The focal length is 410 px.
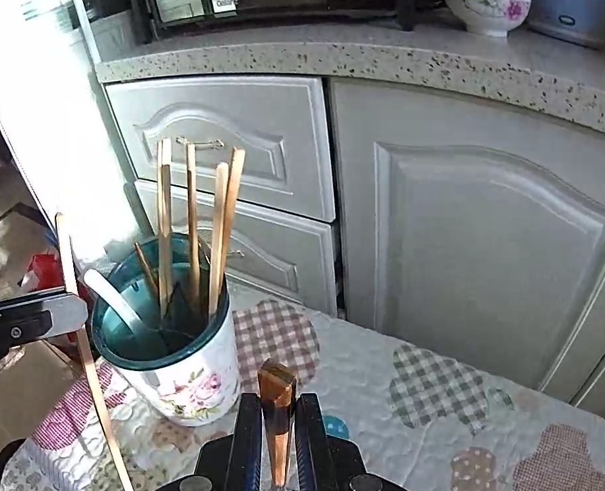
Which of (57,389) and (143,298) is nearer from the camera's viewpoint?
(143,298)

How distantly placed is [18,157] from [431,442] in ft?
2.523

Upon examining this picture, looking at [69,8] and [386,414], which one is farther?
[69,8]

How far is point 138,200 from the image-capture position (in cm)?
88.0

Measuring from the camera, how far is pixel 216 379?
0.317m

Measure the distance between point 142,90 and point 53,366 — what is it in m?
0.963

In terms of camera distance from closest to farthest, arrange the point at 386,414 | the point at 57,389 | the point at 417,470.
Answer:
1. the point at 417,470
2. the point at 386,414
3. the point at 57,389

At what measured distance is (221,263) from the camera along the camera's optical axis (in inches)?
11.16

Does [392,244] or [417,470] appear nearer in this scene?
[417,470]

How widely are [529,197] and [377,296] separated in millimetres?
318

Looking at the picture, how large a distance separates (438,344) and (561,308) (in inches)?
9.27

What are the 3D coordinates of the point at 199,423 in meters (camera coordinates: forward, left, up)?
(0.345, 0.095, -0.165)

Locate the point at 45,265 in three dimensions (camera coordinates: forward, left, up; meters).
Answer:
(0.999, 0.733, -0.035)

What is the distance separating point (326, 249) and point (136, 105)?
42.6 cm

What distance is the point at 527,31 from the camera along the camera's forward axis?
0.530 meters

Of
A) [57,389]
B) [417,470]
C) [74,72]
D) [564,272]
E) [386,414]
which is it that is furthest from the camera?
[57,389]

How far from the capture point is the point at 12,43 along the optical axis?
0.522m

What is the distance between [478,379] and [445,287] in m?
0.224

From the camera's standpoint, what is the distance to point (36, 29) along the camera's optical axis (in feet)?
1.867

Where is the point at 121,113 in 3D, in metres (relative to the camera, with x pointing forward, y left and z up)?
(0.703, 0.339, 0.265)

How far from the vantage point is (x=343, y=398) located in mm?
362

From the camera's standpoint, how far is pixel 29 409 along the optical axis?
96.8 centimetres

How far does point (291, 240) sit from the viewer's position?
25.34 inches
